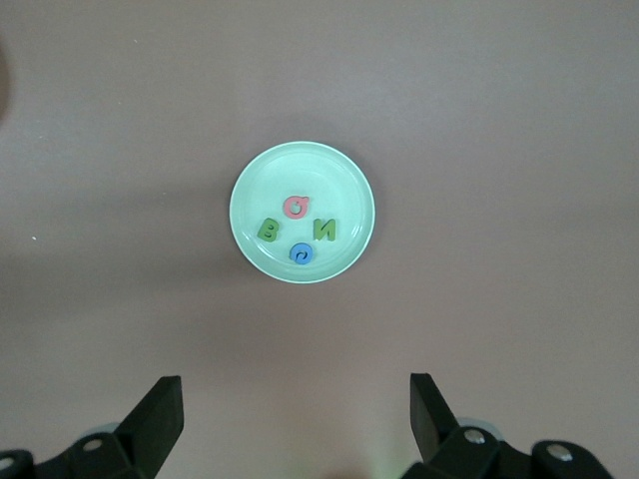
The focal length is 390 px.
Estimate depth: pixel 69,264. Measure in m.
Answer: 0.563 m.
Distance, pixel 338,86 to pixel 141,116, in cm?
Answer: 26.7 cm.
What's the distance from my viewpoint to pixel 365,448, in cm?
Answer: 66.3 cm.
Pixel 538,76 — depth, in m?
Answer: 0.514 m.
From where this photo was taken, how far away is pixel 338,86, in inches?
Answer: 20.1 in.
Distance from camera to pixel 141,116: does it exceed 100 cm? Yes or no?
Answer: No.
